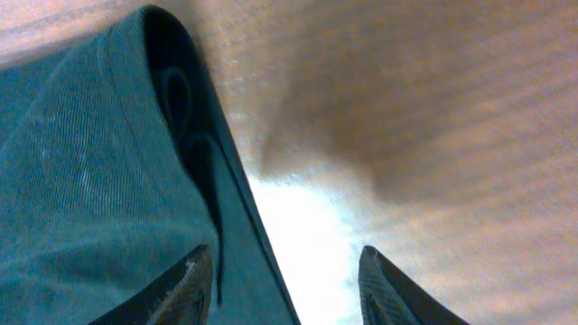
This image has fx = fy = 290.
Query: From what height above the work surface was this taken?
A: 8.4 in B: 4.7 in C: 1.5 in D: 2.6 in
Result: B
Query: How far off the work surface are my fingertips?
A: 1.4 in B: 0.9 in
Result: A
